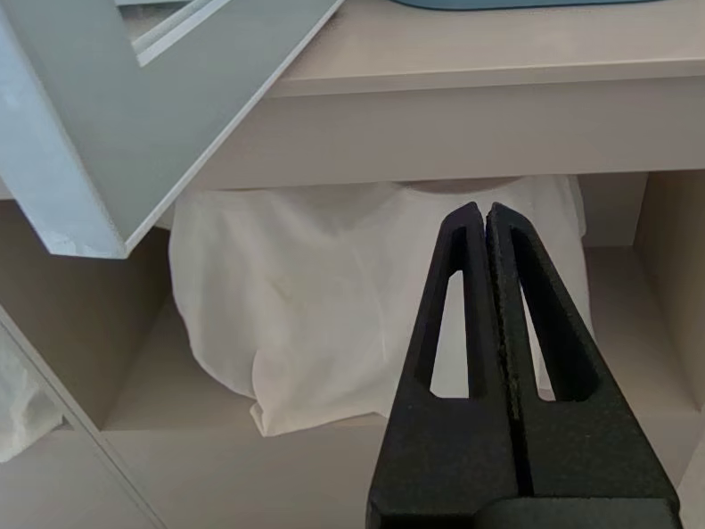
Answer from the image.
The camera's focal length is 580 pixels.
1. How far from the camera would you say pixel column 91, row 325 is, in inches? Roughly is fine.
33 in or so.
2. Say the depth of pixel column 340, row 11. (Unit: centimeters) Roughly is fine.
Roughly 56 cm.
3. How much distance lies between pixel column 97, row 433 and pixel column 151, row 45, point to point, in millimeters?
They're about 713 mm apart.
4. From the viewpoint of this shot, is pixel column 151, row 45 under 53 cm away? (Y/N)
Y
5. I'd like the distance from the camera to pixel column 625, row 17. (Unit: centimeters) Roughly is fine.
Depth: 48 cm.
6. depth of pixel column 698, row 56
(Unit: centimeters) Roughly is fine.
Close to 41 cm.
